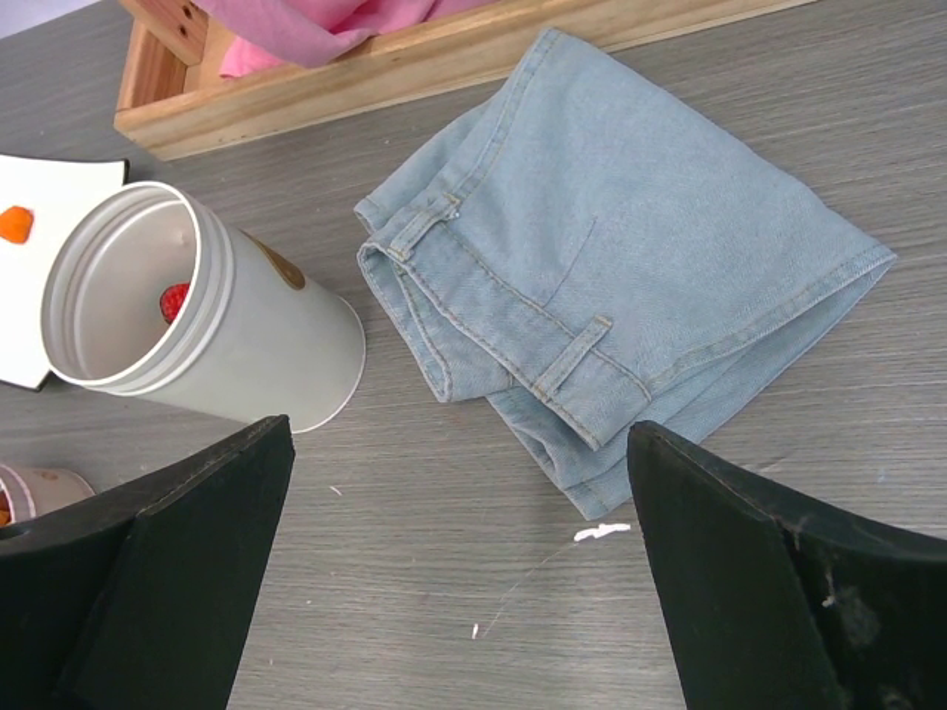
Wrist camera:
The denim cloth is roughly 0.220 m across.
